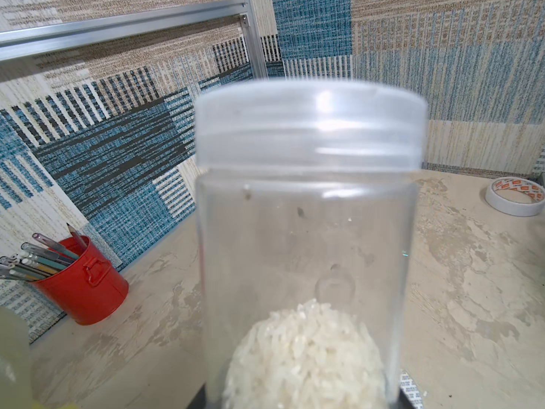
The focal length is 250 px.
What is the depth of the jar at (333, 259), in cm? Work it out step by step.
True size ≈ 5.6 cm
Edges: (199, 259), (408, 259)
Apparent size = 408 − 199 = 209 px
Depth = focal length × true size ÷ apparent size = 250 × 5.6 ÷ 209 = 6.7 cm
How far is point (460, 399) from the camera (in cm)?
28.1
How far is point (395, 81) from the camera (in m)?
0.601
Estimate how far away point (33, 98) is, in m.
0.395
